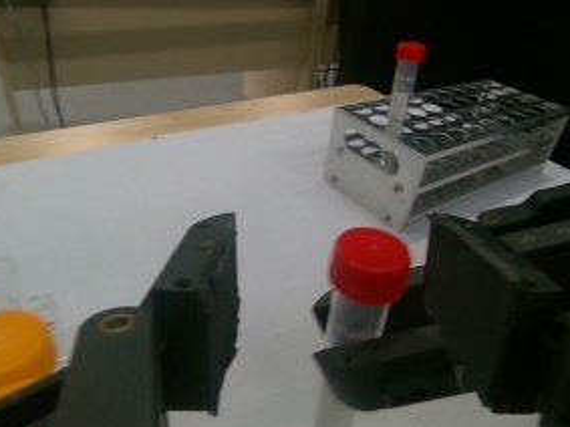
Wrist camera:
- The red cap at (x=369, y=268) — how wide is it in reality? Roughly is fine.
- I'd estimate 2 cm.
